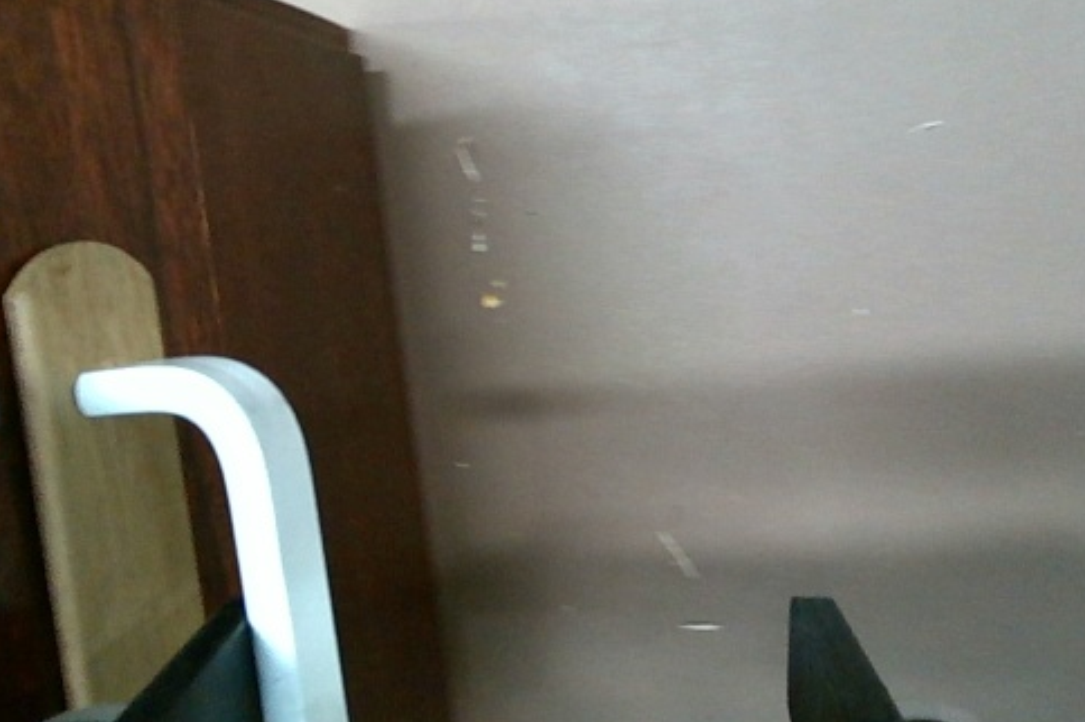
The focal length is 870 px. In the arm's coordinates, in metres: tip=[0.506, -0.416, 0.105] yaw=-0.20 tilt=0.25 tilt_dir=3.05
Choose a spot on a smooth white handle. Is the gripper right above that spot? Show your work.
Smooth white handle: at (227, 397)
Spot straight below the gripper: (647, 446)
Error right in the picture ≈ -0.040 m
Error up in the picture ≈ 0.048 m
Picture right, in the arm's axes = (cos(yaw), sin(yaw)) = (cos(-0.20), sin(-0.20)) = (0.980, -0.199)
Picture up, in the arm's axes = (-sin(yaw), cos(yaw)) = (0.199, 0.980)
Move = error right × picture right + error up × picture up = -0.040 × (0.980, -0.199) + 0.048 × (0.199, 0.980) = (-0.030, 0.055) m
New position = tip + move = (0.506, -0.416) + (-0.030, 0.055) = (0.476, -0.361) m
Length of the move = √((-0.030)² + 0.055²) = 0.063 m
Lined up (within 0.02 m)? 0.063 ≥ 0.02, so no
